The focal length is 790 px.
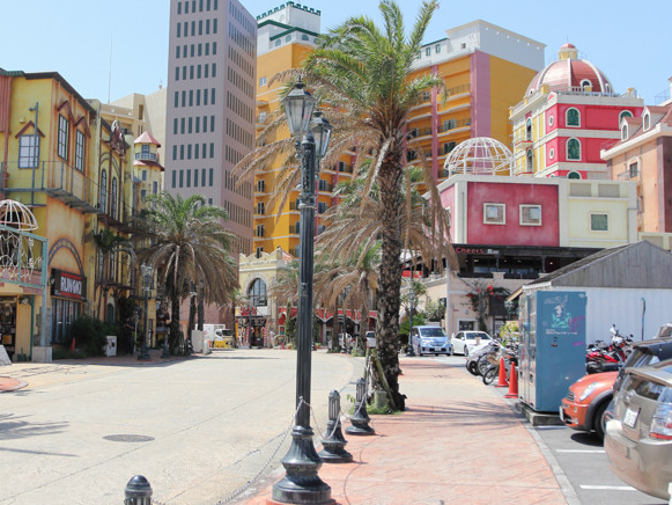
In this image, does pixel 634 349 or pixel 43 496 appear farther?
pixel 634 349

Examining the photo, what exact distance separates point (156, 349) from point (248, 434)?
3864 centimetres

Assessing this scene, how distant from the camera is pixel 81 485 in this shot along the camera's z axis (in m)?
8.09

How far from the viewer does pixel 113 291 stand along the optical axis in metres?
45.2

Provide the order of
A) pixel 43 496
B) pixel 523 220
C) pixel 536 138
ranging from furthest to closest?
pixel 536 138 → pixel 523 220 → pixel 43 496

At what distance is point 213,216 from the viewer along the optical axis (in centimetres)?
4371

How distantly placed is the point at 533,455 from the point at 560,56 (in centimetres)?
7155

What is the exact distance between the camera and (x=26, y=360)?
31.7m

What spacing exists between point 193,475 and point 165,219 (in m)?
33.7

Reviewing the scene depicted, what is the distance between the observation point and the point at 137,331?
47.3m

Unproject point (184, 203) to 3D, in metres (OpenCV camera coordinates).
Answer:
(-8.21, -2.67, 42.37)

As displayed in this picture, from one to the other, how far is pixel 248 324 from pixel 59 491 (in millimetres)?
69219

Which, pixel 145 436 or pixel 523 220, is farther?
pixel 523 220

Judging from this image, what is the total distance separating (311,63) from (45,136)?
70.6 feet

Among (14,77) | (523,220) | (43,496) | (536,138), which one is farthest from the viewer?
(536,138)

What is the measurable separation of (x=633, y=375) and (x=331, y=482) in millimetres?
3313

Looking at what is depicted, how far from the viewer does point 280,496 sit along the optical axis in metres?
7.45

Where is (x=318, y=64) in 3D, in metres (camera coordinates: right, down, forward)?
(-0.38, -3.90, 16.55)

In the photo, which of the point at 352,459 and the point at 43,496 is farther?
the point at 352,459

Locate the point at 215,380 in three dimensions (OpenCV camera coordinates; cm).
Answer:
(-355, 377, 2318)

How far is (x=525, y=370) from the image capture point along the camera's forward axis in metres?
15.0

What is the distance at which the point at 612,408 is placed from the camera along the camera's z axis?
756cm

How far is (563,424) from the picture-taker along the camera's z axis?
541 inches
